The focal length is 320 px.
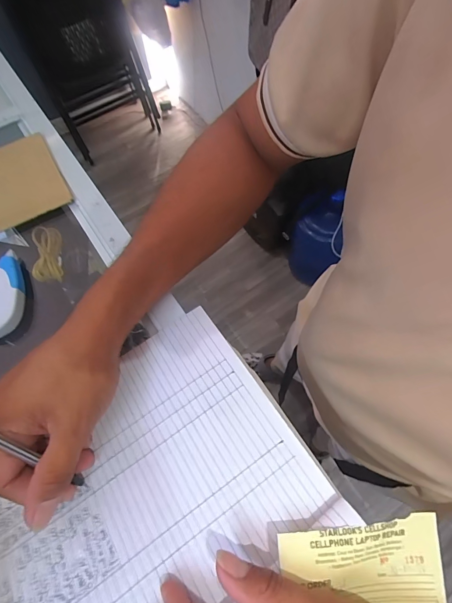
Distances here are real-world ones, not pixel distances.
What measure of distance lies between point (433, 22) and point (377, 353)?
18.5 cm

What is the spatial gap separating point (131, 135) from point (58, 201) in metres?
1.922

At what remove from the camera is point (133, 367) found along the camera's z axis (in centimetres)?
28.0

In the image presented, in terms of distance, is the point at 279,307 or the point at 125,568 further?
the point at 279,307

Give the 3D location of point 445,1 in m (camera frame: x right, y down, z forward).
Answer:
(0.094, -0.129, 0.139)

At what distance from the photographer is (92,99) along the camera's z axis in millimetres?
1725

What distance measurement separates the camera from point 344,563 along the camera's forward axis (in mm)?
198

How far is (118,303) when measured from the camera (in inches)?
9.58

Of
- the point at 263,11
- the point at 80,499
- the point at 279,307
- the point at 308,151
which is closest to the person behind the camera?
the point at 80,499

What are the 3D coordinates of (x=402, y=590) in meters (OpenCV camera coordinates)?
(0.111, 0.181, 0.204)

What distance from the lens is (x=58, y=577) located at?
0.215 meters

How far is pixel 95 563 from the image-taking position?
21.7cm

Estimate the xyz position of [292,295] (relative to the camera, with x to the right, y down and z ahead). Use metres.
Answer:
(0.308, -0.029, 1.498)

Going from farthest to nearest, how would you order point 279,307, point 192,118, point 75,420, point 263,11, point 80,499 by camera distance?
point 192,118, point 279,307, point 263,11, point 80,499, point 75,420

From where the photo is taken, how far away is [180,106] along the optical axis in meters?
2.077

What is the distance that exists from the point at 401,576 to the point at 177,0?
1980 millimetres

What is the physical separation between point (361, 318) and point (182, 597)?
0.214 metres

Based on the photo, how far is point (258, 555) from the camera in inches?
8.35

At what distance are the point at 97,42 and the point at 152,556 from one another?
6.673ft

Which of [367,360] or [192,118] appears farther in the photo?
[192,118]

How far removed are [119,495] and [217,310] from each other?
122.8 cm

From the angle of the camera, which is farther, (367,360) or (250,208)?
(250,208)

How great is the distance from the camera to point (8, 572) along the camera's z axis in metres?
0.219
